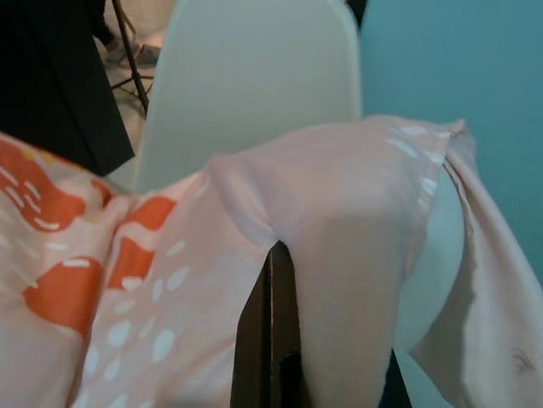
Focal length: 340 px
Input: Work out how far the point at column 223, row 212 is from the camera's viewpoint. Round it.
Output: 14 centimeters, roughly.
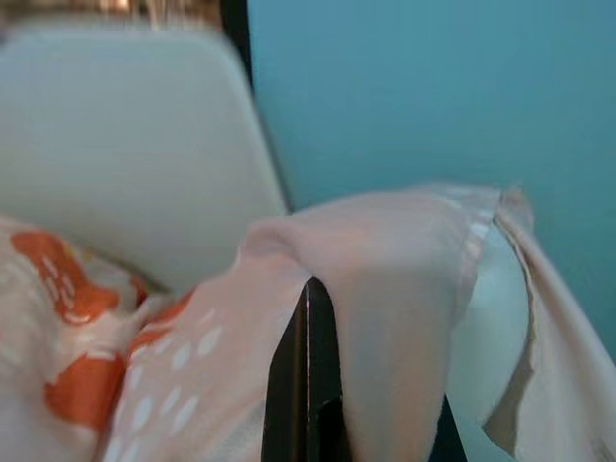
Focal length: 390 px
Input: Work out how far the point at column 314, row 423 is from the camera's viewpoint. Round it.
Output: 6 centimeters, roughly.
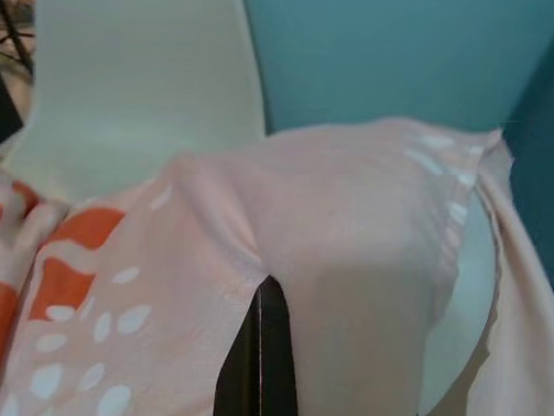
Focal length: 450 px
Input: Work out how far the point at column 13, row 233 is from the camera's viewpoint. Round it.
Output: 21 centimeters, roughly.
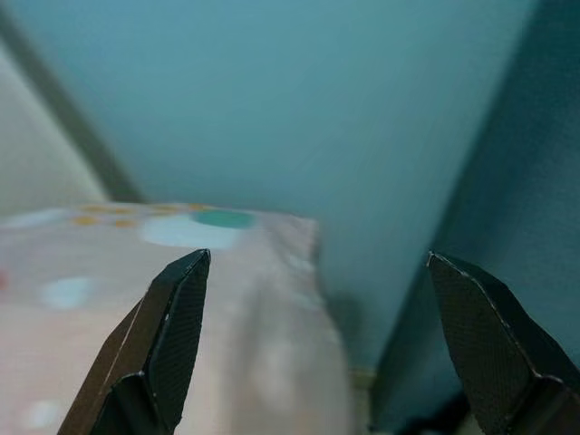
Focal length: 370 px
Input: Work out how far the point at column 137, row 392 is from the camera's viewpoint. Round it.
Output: 7 centimeters, roughly.
